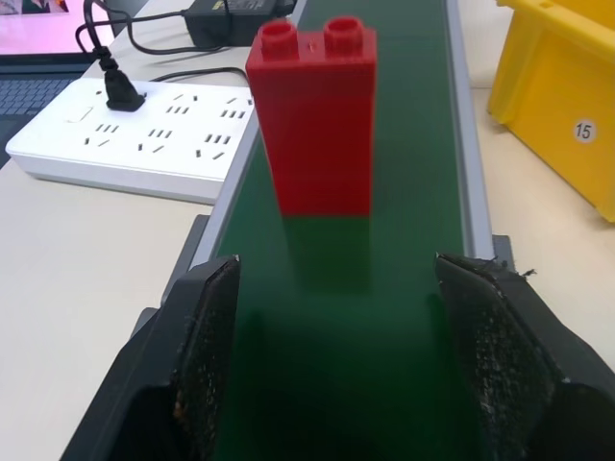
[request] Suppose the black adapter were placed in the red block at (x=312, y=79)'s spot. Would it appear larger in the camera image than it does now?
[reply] yes
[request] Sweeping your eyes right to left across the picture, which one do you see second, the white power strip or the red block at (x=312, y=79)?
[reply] the white power strip
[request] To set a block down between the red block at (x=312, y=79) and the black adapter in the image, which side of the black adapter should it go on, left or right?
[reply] right
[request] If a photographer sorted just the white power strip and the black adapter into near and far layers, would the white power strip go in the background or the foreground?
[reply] the foreground
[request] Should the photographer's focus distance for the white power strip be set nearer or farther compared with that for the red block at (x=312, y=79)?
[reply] farther
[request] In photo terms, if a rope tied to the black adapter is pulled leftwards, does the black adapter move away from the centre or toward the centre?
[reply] away from the centre
